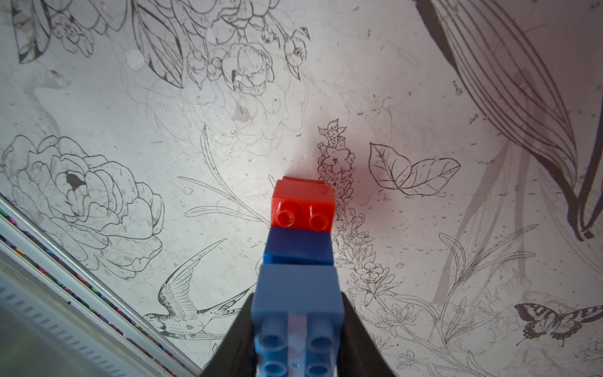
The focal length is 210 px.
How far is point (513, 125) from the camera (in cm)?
13.7
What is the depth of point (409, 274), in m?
0.196
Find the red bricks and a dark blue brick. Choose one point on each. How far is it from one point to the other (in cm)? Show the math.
Red bricks: at (304, 202), depth ~ 10.6 cm
Dark blue brick: at (298, 250), depth ~ 9.6 cm
Offset across the image ~ 2.0 cm
Depth offset = 10.6 - 9.6 = 1.0 cm
Straight-line distance = sqrt(offset across the image**2 + depth offset**2) = sqrt(2.0**2 + 1.0**2) = 2.2 cm
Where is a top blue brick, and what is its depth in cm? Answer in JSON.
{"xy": [298, 293], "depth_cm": 7.7}
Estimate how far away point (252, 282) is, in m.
0.212
